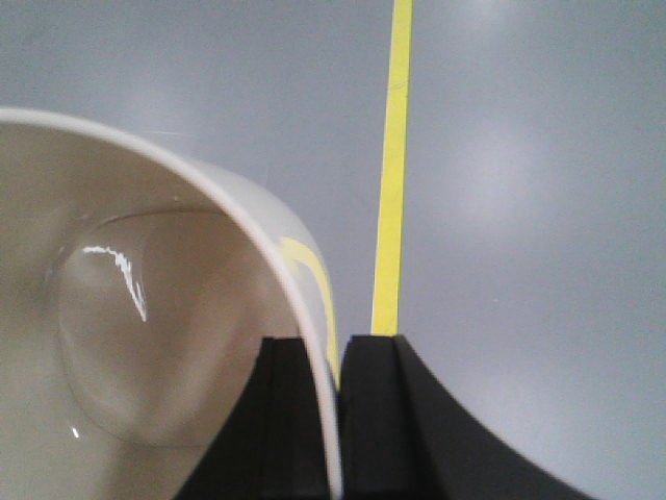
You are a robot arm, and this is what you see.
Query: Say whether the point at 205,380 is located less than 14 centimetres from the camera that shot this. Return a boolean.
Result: false
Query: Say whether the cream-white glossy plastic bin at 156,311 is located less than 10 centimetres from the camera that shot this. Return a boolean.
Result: false
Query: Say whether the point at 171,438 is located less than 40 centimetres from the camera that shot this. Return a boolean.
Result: true
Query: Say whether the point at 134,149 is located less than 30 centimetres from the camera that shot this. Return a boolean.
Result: true
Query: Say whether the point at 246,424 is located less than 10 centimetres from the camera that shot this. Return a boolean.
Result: true
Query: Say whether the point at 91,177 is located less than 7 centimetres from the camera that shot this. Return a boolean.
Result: false
